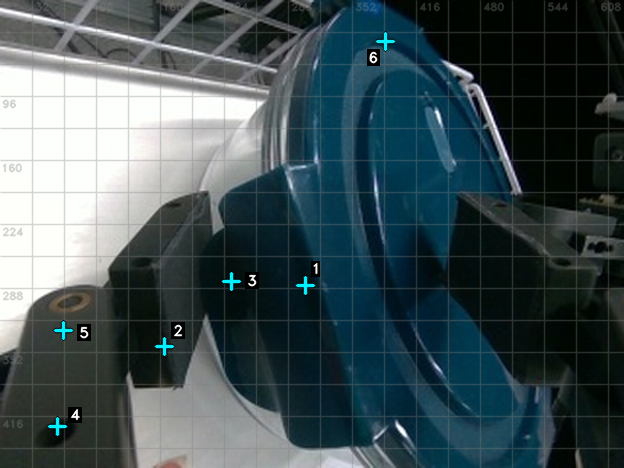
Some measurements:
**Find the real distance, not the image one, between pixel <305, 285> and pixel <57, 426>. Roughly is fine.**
approximately 4 centimetres

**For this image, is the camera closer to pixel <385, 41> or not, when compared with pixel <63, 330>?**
no

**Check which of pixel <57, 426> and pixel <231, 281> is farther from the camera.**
pixel <231, 281>

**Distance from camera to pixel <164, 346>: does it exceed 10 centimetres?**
no

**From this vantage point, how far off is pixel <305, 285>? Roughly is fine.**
approximately 8 centimetres

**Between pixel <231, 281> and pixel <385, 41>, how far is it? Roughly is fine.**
approximately 9 centimetres

